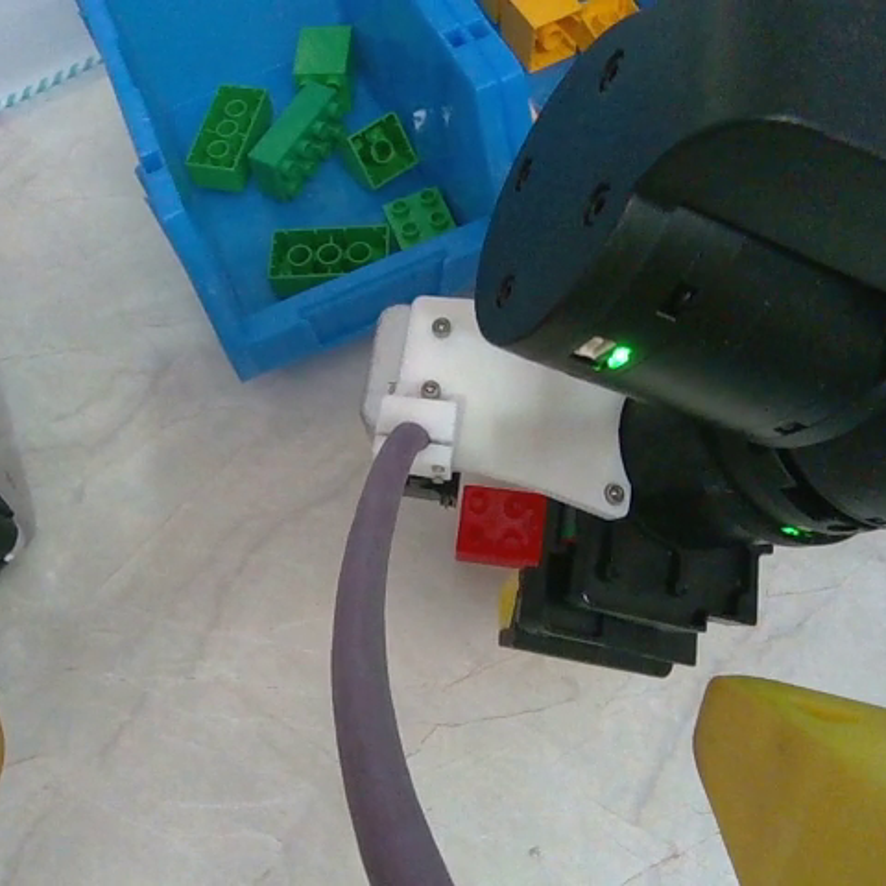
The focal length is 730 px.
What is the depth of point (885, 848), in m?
0.063
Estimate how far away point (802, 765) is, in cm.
7.3
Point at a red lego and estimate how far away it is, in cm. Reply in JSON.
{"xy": [501, 525], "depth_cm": 32.5}
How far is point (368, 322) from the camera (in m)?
0.361
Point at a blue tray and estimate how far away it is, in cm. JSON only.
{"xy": [434, 65], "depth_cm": 33.2}
